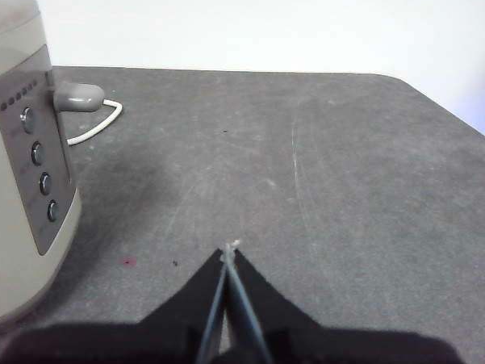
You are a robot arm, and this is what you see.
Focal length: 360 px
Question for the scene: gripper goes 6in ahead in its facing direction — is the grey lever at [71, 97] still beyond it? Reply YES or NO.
NO.
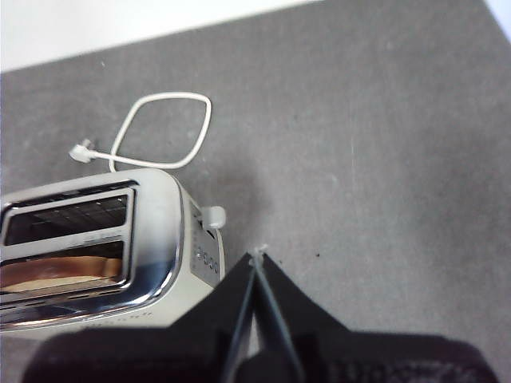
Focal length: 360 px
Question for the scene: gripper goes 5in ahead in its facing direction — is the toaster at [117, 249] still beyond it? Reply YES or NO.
YES.
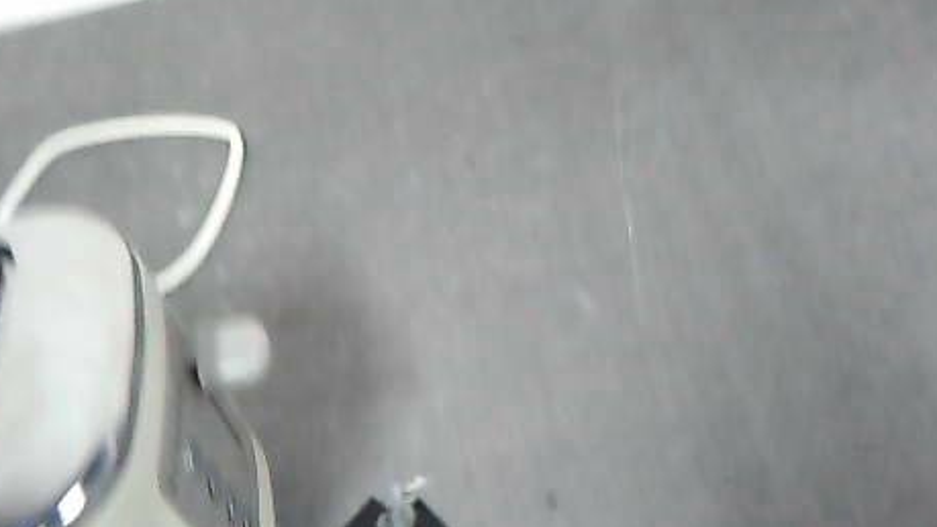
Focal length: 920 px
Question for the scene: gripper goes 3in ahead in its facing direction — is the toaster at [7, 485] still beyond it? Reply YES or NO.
YES.
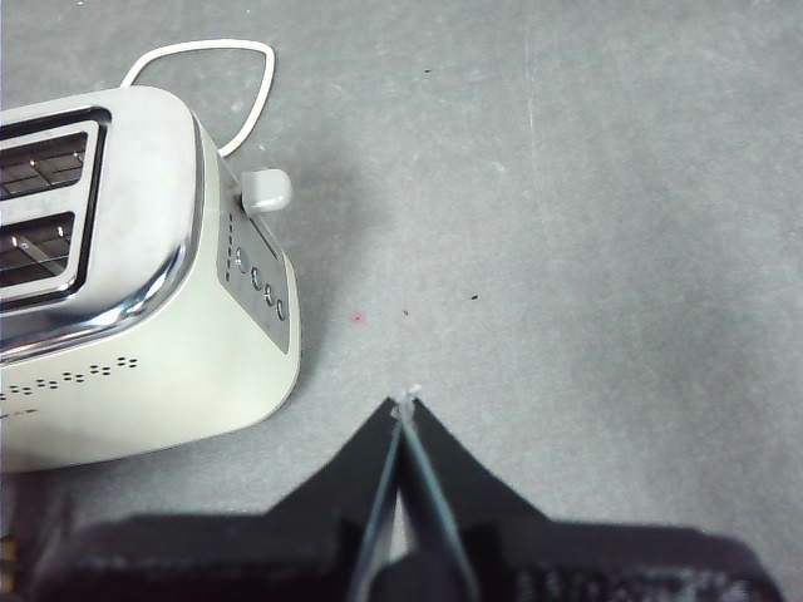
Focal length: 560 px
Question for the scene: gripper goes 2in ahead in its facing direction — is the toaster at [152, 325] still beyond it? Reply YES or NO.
YES.
